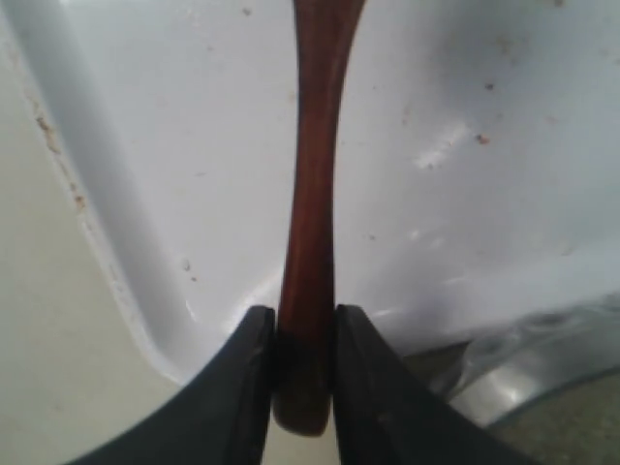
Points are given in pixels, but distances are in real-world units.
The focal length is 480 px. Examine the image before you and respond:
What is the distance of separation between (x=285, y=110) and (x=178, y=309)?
8.0 cm

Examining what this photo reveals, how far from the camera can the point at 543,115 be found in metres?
0.148

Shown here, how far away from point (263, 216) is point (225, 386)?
0.287 feet

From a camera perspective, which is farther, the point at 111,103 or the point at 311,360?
the point at 111,103

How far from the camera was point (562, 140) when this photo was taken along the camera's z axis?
0.150m

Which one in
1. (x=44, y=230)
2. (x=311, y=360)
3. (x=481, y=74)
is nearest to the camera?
(x=311, y=360)

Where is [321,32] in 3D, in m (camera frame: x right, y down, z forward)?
(0.002, -0.036, 0.096)

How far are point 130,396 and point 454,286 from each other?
128 millimetres

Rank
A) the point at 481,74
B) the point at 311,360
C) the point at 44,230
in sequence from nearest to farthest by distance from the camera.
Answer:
the point at 311,360, the point at 481,74, the point at 44,230

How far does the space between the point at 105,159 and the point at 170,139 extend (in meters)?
0.023

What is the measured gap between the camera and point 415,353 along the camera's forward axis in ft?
0.564

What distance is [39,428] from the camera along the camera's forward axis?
19.0cm

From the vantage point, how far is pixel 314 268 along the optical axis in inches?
4.11

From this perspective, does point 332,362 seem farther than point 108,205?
No

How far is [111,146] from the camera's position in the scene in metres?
0.159

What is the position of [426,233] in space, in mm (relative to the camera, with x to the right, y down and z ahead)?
(40, 7, 161)

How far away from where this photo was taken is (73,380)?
18.4 cm

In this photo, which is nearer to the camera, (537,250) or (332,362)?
(332,362)

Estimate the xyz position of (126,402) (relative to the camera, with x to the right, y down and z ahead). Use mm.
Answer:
(-70, 73, 185)

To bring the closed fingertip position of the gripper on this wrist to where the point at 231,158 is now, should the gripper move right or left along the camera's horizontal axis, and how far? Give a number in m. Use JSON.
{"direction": "left", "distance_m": 0.025}

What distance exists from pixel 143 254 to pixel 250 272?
0.122 feet

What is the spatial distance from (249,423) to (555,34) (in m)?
0.137

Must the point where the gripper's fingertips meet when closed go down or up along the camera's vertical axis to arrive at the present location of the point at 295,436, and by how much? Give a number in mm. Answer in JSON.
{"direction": "down", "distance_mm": 54}

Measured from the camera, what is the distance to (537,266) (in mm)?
161

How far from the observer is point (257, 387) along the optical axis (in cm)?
8.4

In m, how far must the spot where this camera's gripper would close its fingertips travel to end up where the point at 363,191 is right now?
0.058

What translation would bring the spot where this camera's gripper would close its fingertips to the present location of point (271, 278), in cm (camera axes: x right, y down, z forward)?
(-1.3, -0.9, 4.8)
